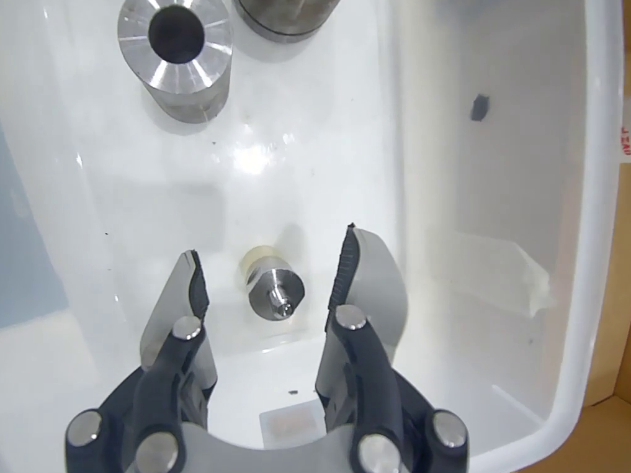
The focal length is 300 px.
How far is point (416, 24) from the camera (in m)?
0.148
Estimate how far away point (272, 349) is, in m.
0.187
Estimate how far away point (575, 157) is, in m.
0.086
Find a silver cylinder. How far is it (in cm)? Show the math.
Position in the image: (174, 25)
Opposite edges: (120, 48), (231, 48)
Apparent size = 231 - 120 = 111 px
Actual size ≈ 3.7 cm
Distance = focal length × actual size / apparent size = 300 × 3.7 / 111 = 10.0 cm
